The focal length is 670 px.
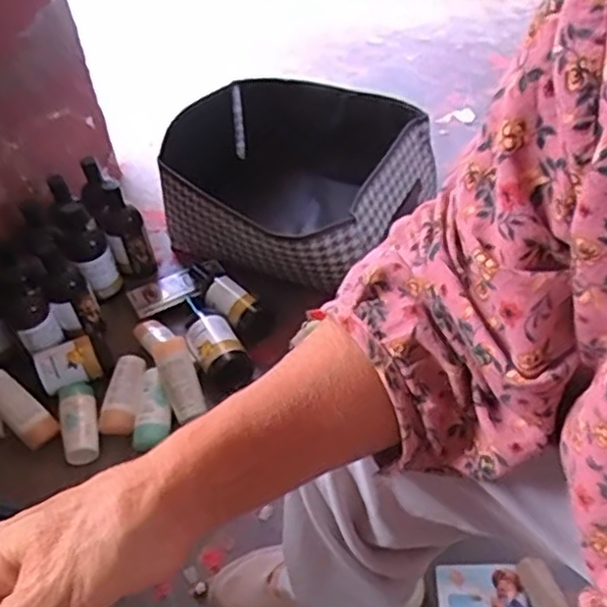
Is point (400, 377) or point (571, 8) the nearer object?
point (571, 8)

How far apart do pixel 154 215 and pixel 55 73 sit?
0.309 m

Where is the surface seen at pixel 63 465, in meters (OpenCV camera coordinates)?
(-0.329, 0.222, 0.920)

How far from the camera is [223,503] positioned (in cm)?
30.6

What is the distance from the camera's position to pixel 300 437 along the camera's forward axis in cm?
32.4

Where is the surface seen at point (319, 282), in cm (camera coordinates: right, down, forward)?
(2.5, -3.3, 106.7)

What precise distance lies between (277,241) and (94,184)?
359 mm

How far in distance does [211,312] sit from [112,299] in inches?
7.53

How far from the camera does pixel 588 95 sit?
0.759 feet

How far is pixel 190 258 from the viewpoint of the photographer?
120.8 centimetres

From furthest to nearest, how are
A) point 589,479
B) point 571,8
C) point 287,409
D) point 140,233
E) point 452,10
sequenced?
1. point 452,10
2. point 140,233
3. point 287,409
4. point 589,479
5. point 571,8

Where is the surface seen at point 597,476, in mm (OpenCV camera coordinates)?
(123, 72, 276)

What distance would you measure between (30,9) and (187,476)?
1045 mm

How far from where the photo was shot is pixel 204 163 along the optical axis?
1260 millimetres

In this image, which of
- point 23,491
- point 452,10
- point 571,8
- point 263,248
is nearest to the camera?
point 571,8

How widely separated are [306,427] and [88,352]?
72.7 centimetres

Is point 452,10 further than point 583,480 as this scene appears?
Yes

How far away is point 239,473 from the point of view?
30.7 cm

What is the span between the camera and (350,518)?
46.2cm

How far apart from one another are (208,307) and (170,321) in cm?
6.5

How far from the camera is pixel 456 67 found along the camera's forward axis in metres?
1.698

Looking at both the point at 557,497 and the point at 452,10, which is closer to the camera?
the point at 557,497

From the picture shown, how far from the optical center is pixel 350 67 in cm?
177.7
